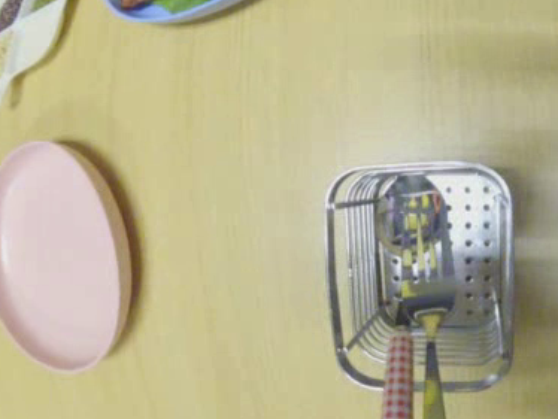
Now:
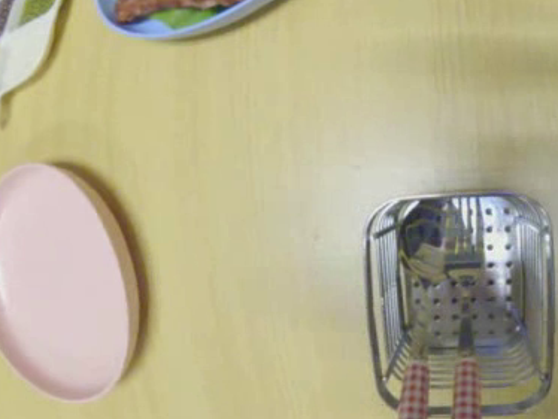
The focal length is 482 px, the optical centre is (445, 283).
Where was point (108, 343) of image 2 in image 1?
[100, 315]
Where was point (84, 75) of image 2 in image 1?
[89, 57]
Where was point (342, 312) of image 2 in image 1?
[323, 289]
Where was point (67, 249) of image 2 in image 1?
[68, 225]
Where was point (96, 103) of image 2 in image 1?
[100, 84]
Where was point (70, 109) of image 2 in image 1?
[76, 90]
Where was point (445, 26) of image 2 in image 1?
[433, 9]
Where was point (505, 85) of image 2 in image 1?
[490, 67]
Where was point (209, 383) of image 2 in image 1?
[195, 358]
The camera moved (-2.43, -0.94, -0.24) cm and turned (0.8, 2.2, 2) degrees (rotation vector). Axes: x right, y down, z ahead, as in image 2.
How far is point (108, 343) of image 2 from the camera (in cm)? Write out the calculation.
In image 1: (100, 315)
Lens distortion: too large to triangulate
Depth ≈ 30.8 cm
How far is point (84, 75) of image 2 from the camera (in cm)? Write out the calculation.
In image 1: (89, 57)
Lens distortion: too large to triangulate
Depth ≈ 27.0 cm
